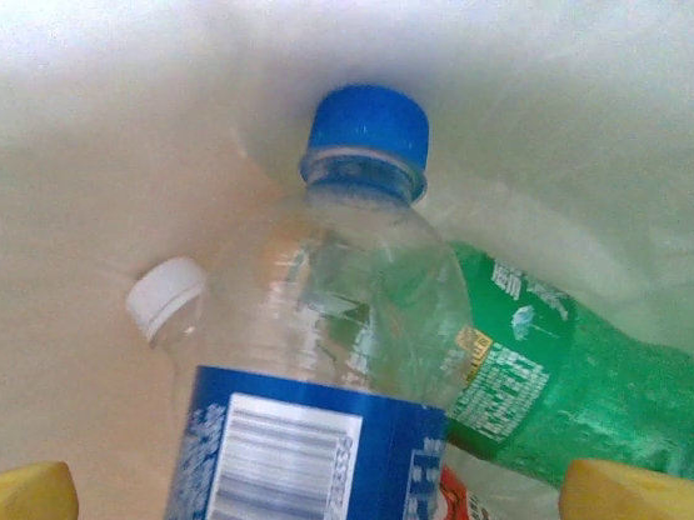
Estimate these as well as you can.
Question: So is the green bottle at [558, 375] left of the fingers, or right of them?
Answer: Right

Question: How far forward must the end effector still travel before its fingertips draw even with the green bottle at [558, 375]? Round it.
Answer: 4 cm

